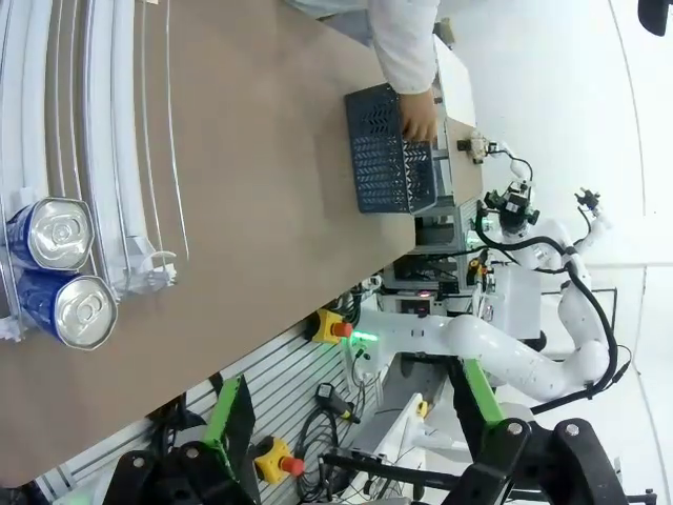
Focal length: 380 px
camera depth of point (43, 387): 0.285 metres
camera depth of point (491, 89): 3.580 metres
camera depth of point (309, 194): 0.697 metres
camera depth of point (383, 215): 0.989 metres
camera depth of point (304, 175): 0.679 metres
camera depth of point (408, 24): 0.536 metres
